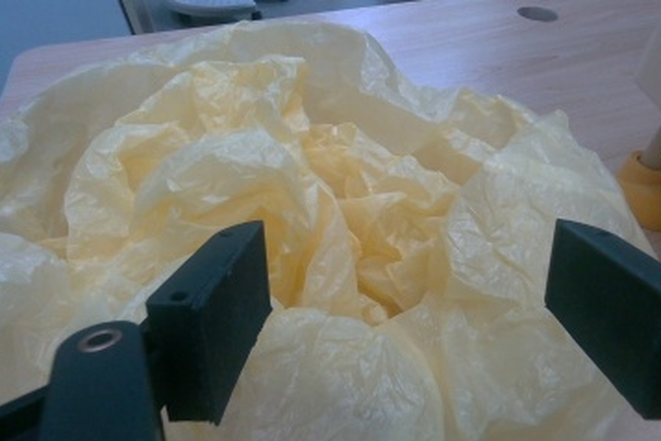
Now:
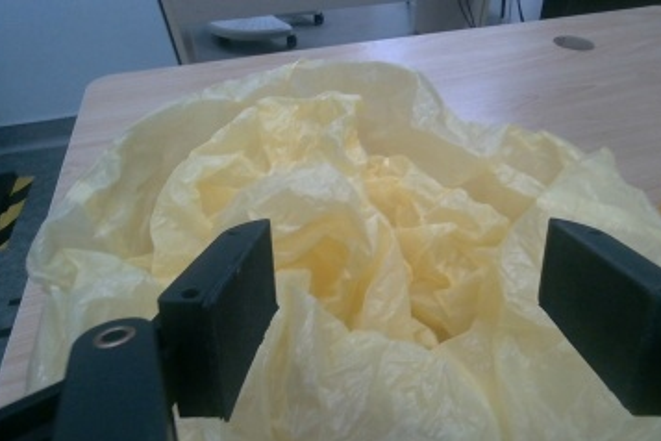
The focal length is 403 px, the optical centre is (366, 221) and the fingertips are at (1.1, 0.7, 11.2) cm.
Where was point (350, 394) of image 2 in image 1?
[279, 376]
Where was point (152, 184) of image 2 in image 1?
[74, 158]
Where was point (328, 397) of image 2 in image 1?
[253, 380]
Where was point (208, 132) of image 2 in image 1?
[137, 100]
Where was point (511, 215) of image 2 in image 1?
[462, 182]
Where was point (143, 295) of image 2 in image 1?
[46, 279]
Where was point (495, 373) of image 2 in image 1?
[442, 347]
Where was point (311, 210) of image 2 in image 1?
[240, 178]
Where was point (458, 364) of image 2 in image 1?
[407, 339]
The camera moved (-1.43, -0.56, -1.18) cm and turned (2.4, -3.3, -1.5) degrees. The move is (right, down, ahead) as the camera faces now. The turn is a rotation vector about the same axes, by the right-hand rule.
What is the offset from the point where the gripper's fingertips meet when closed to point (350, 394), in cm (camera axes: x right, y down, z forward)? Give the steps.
Match in image 1: (279, 376)
Lens distortion: small
With the camera's turn undone = (279, 376) rotated by (-2.4, 3.3, 1.5) degrees = (298, 392)
Parallax in x = 298 - 350 = -52 px
Pixels from centre = 298 - 366 = -68 px
Depth = (focal length * move right - pixels from centre * move ahead) / parallax = (403 * (-1.43) - (-68) * (-1.18)) / (-52) = (-576.29 - 80.24) / (-52) = -656.53 / (-52) = 12.6 cm
Right of the camera = (x - centre x) * depth / focal length = (350 - 366) * 12.6 / 403 = -0.5 cm
Down from the camera = (y - centre y) * depth / focal length = (394 - 221) * 12.6 / 403 = 5.4 cm
Offset = (right, down, depth) - fingertips = (-0.5, 5.4, 12.6) - (1.1, 0.7, 11.2) = (-1.6, 4.7, 1.4) cm
If I closed now, would that point be between the fingertips? no
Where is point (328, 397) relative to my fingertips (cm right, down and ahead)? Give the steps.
Match in image 1: (253, 380)
Lens distortion: small
With the camera's turn undone = (253, 380) rotated by (-2.4, 3.3, 1.5) degrees = (272, 395)
Parallax in x = 272 - 328 = -56 px
Pixels from centre = 272 - 366 = -94 px
Depth = (focal length * move right - pixels from centre * move ahead) / parallax = (403 * (-1.43) - (-94) * (-1.18)) / (-56) = (-576.29 - 110.92) / (-56) = -687.21 / (-56) = 12.3 cm
Right of the camera = (x - centre x) * depth / focal length = (328 - 366) * 12.3 / 403 = -1.2 cm
Down from the camera = (y - centre y) * depth / focal length = (397 - 221) * 12.3 / 403 = 5.4 cm
Offset = (right, down, depth) - fingertips = (-1.2, 5.4, 12.3) - (1.1, 0.7, 11.2) = (-2.3, 4.7, 1.1) cm
If I closed now, would that point be between the fingertips? no
